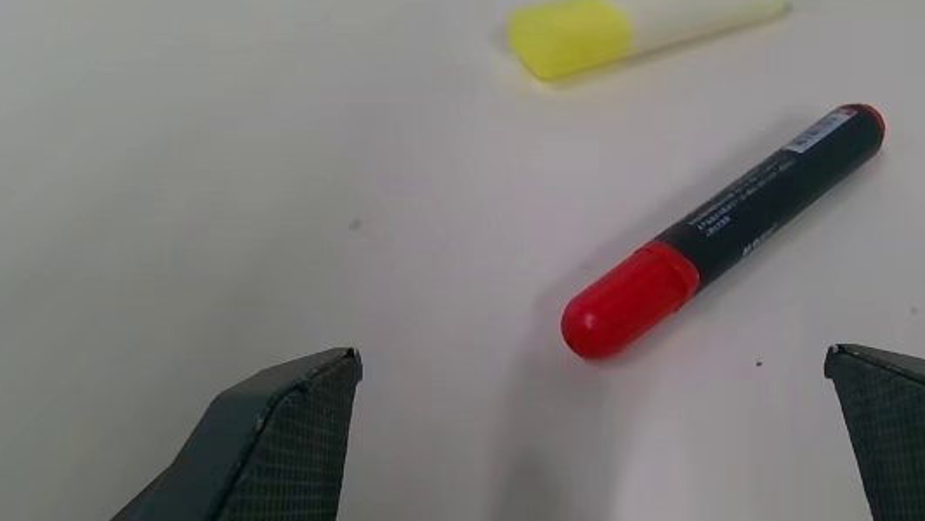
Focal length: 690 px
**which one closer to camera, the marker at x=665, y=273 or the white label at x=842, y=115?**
the marker

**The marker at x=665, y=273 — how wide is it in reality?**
1.6 centimeters

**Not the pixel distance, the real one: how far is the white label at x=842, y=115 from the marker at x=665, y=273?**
8.6 centimeters

